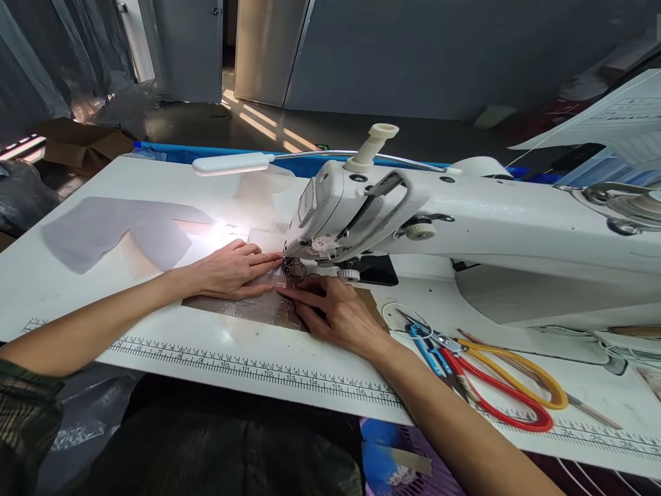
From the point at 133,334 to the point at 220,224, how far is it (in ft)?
0.874

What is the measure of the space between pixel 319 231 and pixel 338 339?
183mm

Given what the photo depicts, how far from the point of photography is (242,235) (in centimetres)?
36.3

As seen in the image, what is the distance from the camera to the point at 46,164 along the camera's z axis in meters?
0.892

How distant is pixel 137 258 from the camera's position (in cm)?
25.3

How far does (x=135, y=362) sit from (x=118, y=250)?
0.215 meters

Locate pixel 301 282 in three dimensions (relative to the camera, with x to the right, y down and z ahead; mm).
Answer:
(-40, 66, 329)

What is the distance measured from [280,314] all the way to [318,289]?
7.3cm

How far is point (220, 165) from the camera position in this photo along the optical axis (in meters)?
0.196

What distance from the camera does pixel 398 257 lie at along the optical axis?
48.5 centimetres

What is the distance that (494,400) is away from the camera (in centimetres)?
35.8

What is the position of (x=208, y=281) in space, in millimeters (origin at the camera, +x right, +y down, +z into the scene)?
(-144, 59, 243)

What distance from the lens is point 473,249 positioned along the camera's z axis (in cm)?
23.2

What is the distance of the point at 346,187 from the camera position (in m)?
0.177

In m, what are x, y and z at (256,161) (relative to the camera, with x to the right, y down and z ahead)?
(-0.071, -0.121, 0.217)

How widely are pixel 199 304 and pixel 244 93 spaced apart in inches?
174.17

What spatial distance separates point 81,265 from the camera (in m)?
0.205

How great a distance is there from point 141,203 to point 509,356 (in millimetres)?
620
